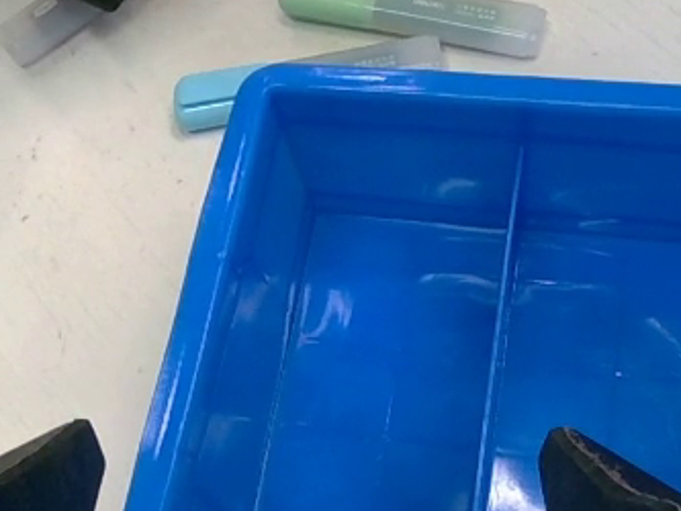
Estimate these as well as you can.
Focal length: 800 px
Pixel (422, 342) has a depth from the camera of 302 mm.
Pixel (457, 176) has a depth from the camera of 288 mm.
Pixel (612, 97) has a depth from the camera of 242 mm.
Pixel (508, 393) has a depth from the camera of 288 mm.
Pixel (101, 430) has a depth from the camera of 311 mm.
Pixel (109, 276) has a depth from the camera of 341 mm.
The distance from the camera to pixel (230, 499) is 259 mm.
